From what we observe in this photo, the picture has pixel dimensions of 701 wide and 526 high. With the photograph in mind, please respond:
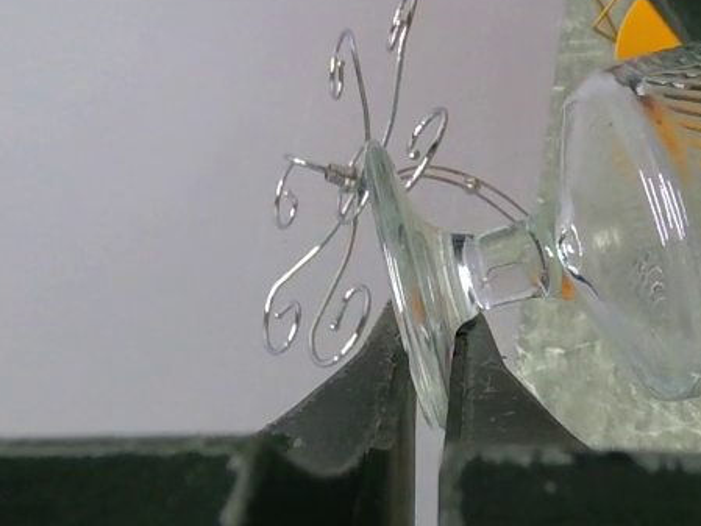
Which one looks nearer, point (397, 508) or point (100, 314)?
point (397, 508)

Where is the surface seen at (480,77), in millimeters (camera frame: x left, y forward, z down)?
(-157, 791, -224)

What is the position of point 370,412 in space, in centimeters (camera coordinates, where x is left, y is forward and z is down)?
(-0.3, 8.4, 1.8)

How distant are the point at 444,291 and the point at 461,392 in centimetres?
3.9

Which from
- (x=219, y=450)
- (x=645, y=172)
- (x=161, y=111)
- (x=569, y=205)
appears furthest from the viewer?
(x=161, y=111)

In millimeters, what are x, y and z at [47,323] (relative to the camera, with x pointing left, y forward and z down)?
(248, 618, 50)

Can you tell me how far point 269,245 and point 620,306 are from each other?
585 mm

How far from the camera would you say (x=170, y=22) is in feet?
2.197

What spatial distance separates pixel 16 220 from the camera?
616 mm

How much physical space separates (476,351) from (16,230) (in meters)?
0.590

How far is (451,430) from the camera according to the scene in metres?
0.080

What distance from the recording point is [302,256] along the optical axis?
0.699 metres

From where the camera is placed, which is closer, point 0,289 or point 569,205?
point 569,205

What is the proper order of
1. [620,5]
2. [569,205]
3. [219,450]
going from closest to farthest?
[219,450], [569,205], [620,5]

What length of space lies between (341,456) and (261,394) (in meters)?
0.620

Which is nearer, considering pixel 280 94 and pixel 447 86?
pixel 280 94

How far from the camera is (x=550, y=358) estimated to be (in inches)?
27.80

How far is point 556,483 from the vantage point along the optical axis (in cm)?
3.2

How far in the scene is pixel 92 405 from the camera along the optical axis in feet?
2.054

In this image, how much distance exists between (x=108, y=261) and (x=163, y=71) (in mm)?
184

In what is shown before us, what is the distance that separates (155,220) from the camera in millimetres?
653

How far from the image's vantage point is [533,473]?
33 mm

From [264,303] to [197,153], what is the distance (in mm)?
156
